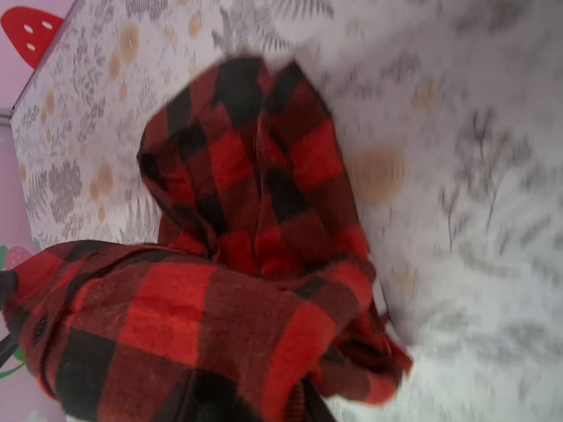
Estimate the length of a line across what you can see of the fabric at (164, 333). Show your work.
True size ≈ 18.8 cm
Edges: (64, 408), (351, 195)
Size in pixels = sqrt((351 - 64)^2 + (408 - 195)^2) = 357 px
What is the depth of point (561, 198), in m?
0.141
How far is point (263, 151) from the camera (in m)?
0.203
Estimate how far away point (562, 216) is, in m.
0.142
